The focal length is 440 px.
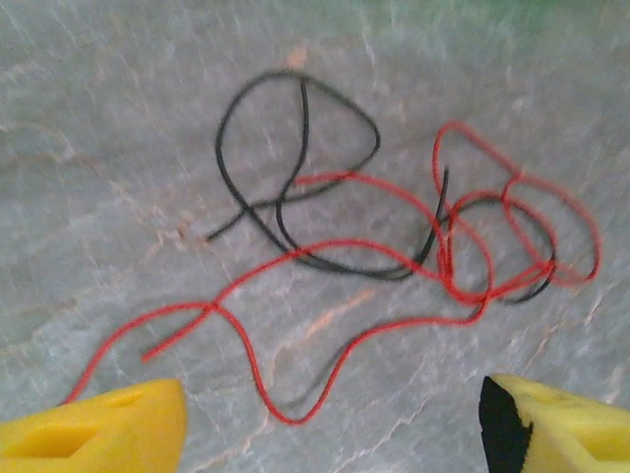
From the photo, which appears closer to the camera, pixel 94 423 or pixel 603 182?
pixel 94 423

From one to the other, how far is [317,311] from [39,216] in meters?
0.162

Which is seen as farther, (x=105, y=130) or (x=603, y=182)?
(x=603, y=182)

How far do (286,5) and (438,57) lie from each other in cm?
12.8

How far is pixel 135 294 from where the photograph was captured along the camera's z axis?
242 millimetres

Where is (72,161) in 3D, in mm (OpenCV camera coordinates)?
(-133, -41, 243)

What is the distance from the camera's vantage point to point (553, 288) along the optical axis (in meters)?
0.348

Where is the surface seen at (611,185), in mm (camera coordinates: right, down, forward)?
(274, -47, 398)

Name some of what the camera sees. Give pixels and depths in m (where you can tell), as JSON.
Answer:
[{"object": "worktop", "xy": [83, 100], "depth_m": 0.251}, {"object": "tangled cables", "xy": [448, 258]}]

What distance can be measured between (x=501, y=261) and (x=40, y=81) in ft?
1.066

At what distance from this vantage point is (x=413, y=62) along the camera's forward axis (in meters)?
0.341

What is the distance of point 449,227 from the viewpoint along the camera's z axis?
0.320 meters

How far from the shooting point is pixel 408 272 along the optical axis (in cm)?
30.4

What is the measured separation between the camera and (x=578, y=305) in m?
0.355

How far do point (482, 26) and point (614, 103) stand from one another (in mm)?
164

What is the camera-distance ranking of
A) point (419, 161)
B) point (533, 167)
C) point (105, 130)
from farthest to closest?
point (533, 167), point (419, 161), point (105, 130)

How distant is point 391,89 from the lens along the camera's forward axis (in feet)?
1.078

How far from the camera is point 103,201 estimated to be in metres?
0.245
